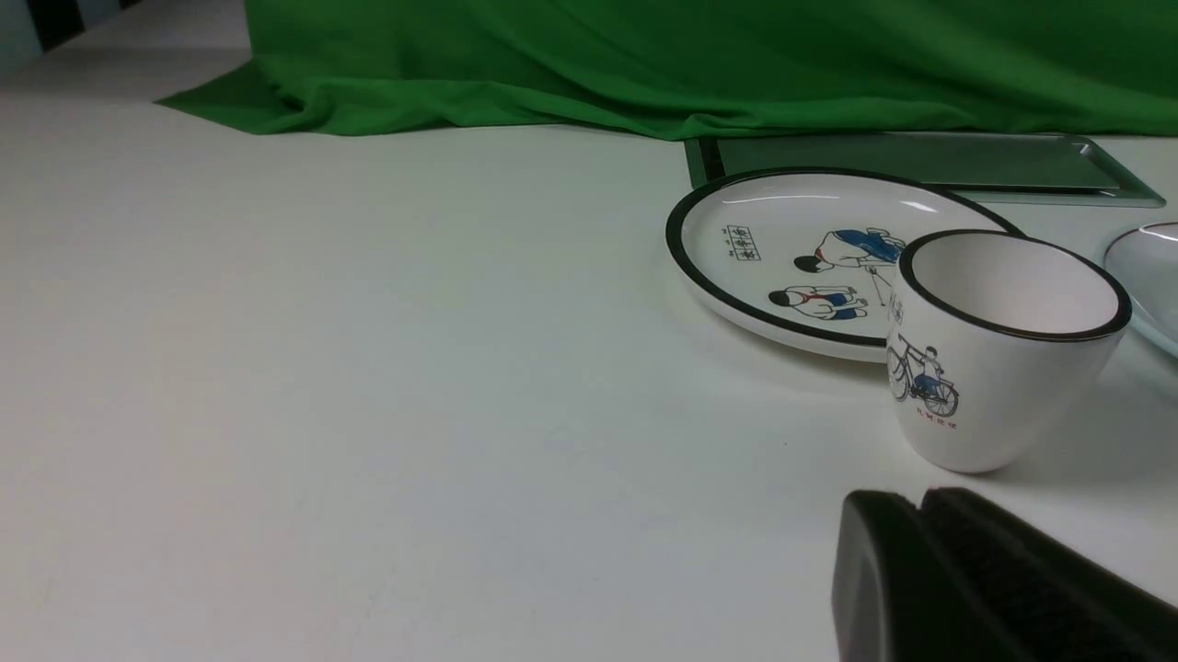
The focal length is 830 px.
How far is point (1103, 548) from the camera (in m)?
0.296
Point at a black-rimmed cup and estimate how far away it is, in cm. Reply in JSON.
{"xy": [1003, 345], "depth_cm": 26.9}
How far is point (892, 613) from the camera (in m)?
0.089
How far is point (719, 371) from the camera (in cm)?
37.7
